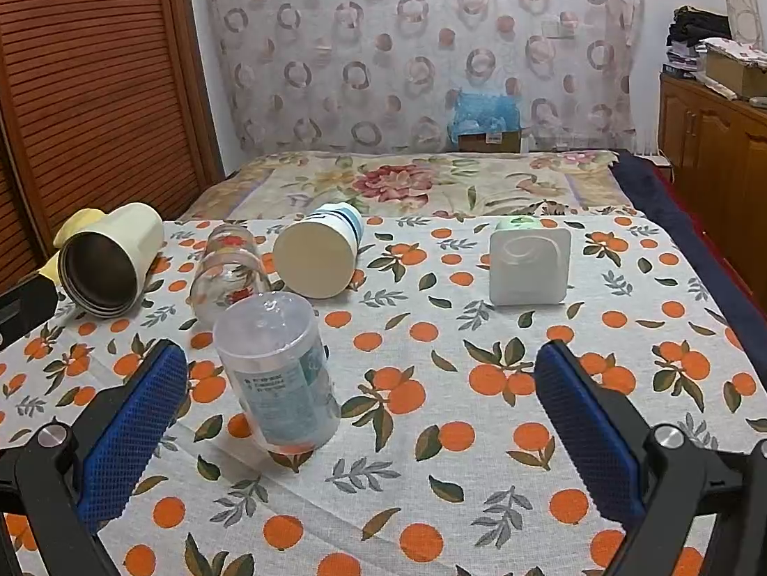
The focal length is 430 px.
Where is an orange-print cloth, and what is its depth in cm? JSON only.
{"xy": [446, 528], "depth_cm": 17.0}
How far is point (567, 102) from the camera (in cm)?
192.7
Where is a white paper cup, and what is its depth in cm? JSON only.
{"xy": [318, 248], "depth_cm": 34.9}
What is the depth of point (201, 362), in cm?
30.4
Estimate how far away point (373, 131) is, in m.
2.27
